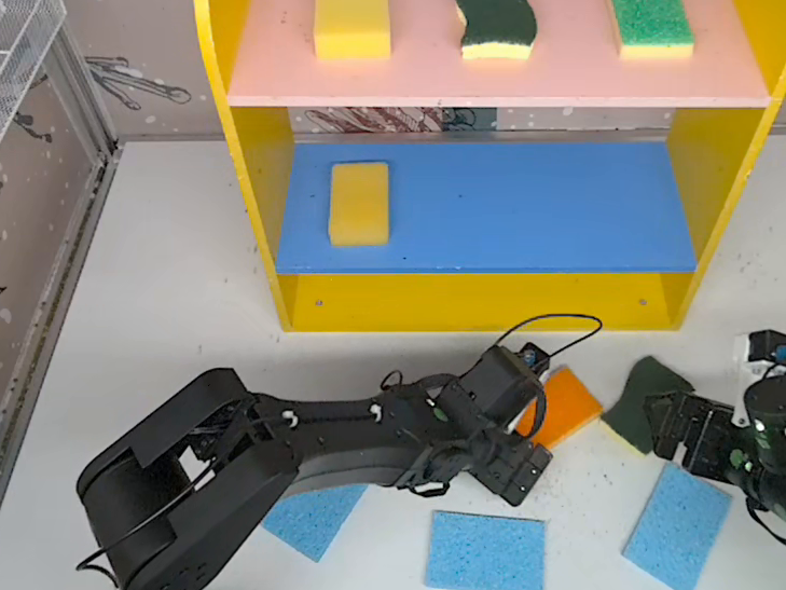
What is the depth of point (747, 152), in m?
0.753
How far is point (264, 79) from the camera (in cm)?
71.7
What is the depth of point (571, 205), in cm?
95.8
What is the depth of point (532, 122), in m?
1.267
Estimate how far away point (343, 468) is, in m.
0.553
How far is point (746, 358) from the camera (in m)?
0.739
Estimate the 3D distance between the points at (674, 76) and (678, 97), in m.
0.031
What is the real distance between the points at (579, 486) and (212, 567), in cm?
51.0
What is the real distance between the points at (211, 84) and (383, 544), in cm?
51.3
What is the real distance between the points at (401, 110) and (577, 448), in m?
0.591
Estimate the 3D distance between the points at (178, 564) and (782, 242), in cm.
92.3
